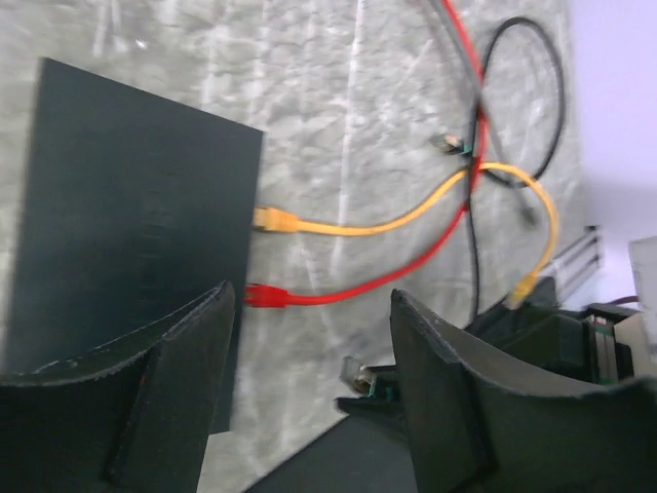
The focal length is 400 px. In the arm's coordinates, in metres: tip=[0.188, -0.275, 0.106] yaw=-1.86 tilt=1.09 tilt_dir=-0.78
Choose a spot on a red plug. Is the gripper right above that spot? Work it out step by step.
Red plug: pixel (261, 295)
Where the gripper would land: (202, 282)
Gap right in the image ≈ 0.026 m
Gap up in the image ≈ -0.007 m
Image right, in the arm's axes = (cos(yaw), sin(yaw)) = (cos(-1.86), sin(-1.86)) = (-0.285, -0.958)
Image up, in the arm's axes = (-sin(yaw), cos(yaw)) = (0.958, -0.285)
Move = gap right × image right + gap up × image up = 0.026 × (-0.285, -0.958) + (-0.007) × (0.958, -0.285) = (-0.014, -0.023) m
Target = tip + move = (0.188, -0.275) + (-0.014, -0.023) = (0.174, -0.298) m
Distance to move = √((-0.014)² + (-0.023)²) = 0.027 m
Lined up (within 0.02 m)? 0.027 ≥ 0.02, so no
